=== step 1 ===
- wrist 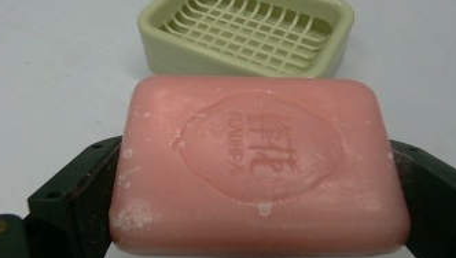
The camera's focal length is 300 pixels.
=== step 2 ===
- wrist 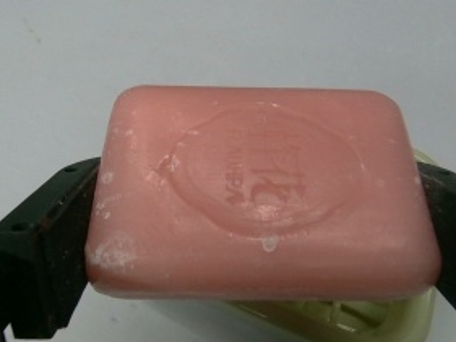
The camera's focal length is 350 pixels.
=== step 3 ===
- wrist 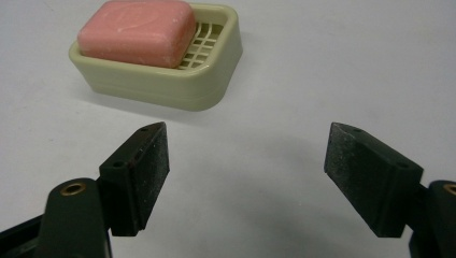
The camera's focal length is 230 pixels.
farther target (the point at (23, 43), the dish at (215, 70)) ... point at (23, 43)
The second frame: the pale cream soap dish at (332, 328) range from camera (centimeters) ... 12
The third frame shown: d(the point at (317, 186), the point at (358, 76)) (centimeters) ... 9
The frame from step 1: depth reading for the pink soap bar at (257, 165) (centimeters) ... 7
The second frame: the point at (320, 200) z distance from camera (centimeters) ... 7
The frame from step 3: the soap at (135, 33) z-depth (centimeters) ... 16
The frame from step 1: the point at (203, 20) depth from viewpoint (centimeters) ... 21
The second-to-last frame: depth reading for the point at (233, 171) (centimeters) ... 8
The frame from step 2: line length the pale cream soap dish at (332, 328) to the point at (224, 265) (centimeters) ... 7
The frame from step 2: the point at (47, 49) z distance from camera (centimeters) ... 24
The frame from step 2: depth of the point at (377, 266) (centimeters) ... 7
